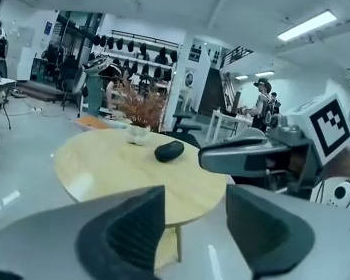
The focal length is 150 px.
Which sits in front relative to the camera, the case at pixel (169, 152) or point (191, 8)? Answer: the case at pixel (169, 152)
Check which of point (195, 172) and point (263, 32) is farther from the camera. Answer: point (263, 32)
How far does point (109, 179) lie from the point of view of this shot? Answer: roughly 40.0 cm
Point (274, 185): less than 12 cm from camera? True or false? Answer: false
